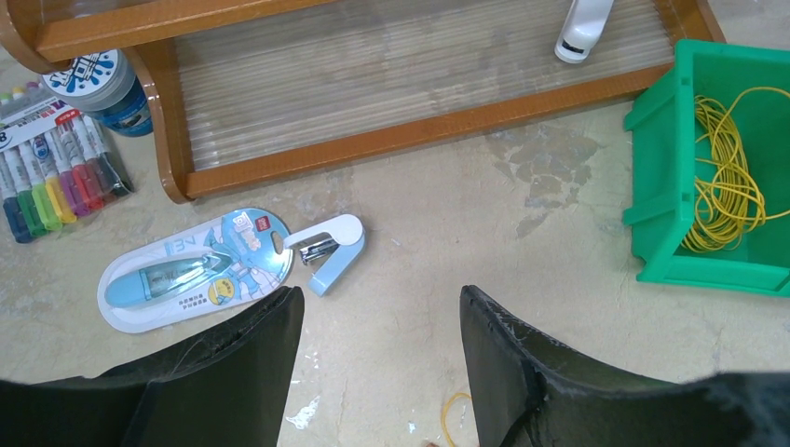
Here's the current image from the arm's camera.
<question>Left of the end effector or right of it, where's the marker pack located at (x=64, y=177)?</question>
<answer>Left.</answer>
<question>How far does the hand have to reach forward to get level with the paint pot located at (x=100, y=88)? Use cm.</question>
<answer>It's 20 cm.</answer>
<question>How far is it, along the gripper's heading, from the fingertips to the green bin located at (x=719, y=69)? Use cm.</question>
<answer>22 cm from the fingertips.</answer>
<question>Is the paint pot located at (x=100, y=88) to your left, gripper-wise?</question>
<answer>Yes</answer>
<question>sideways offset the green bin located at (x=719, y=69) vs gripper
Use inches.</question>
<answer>Roughly 10 in to the right.</answer>
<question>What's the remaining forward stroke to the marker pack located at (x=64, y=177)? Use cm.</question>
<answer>Close to 18 cm.</answer>
